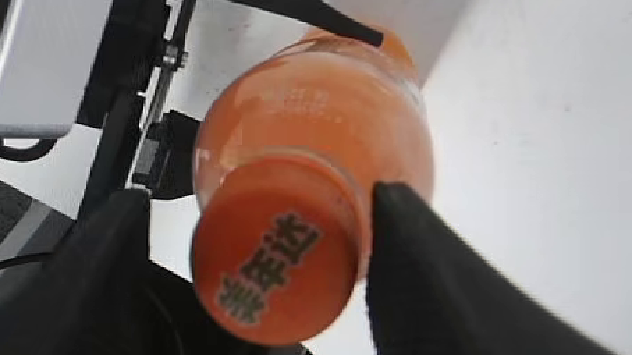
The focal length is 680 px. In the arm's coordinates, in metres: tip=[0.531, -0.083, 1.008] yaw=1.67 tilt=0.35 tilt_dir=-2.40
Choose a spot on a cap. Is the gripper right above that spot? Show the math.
Cap: pixel (277, 269)
Going straight down, the gripper lands at: (261, 240)
Offset right in the image: about 0.004 m
Offset up in the image: about 0.000 m
Image right, in the arm's axes = (cos(yaw), sin(yaw)) = (cos(1.67), sin(1.67)) = (-0.099, 0.995)
Image up, in the arm's axes = (-sin(yaw), cos(yaw)) = (-0.995, -0.099)
Move = offset right * image right + offset up * image up = 0.004 * (-0.099, 0.995) + 0.000 * (-0.995, -0.099) = (0.000, 0.004) m
Goal = tip + move = (0.531, -0.083) + (0.000, 0.004) = (0.531, -0.079) m
Length of the move = sqrt(0.000^2 + 0.004^2) = 0.004 m
Lined up (within 0.02 m)? 0.004 < 0.02, so yes
